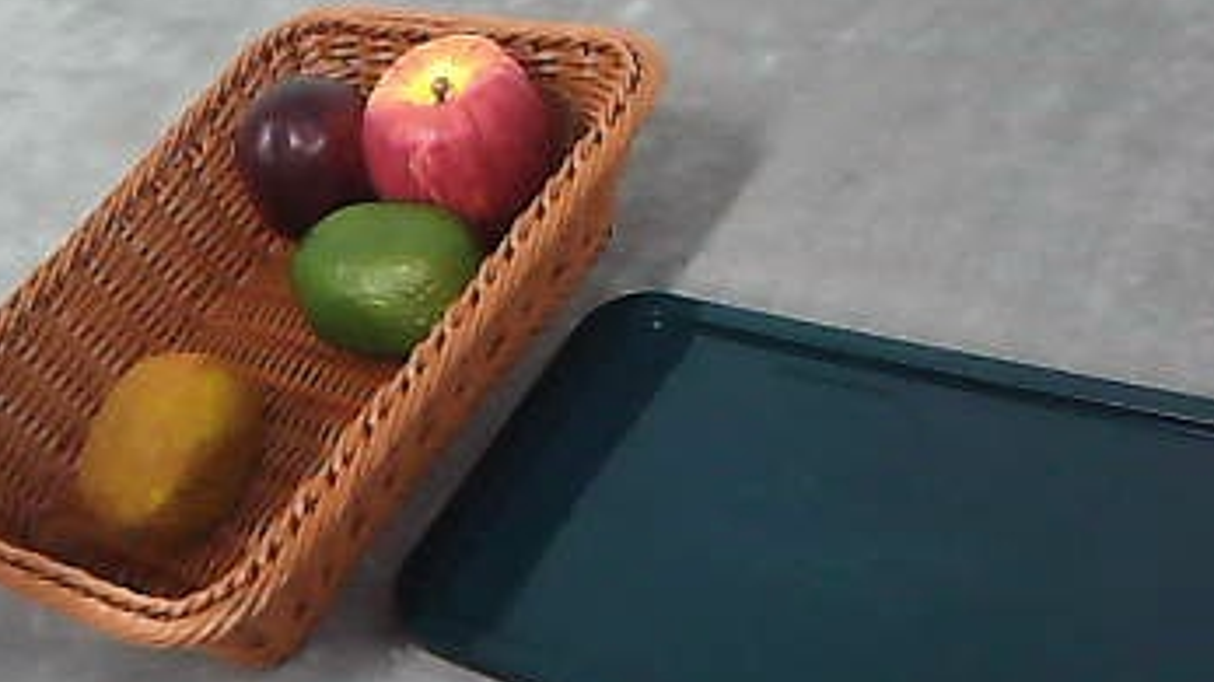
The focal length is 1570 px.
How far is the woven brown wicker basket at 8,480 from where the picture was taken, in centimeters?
59.0 cm
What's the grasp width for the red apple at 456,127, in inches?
2.8 in
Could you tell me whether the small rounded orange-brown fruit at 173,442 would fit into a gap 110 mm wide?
yep
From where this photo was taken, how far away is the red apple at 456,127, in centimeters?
55.1 cm
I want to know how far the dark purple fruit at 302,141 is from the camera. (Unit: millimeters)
594 mm
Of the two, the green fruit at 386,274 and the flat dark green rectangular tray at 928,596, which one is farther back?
the green fruit
